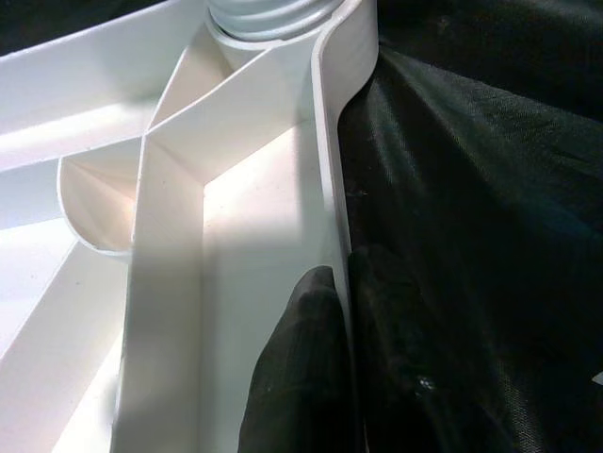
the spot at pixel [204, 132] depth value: 14.2 cm
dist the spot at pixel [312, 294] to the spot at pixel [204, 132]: 9.3 cm
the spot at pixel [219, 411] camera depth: 11.9 cm
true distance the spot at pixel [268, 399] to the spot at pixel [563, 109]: 12.5 cm
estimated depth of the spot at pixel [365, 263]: 8.0 cm
